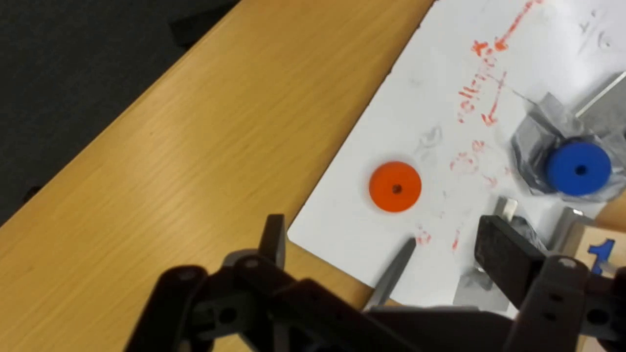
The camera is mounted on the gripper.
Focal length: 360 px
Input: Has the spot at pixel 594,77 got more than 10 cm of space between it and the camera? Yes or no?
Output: yes
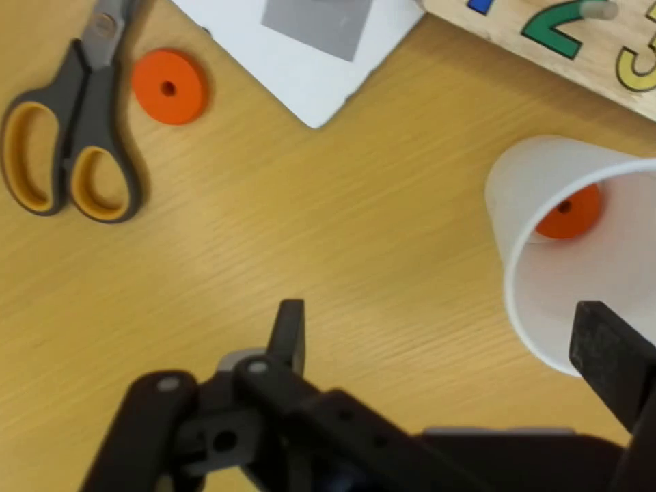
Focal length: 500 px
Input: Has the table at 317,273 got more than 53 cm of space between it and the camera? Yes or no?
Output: no
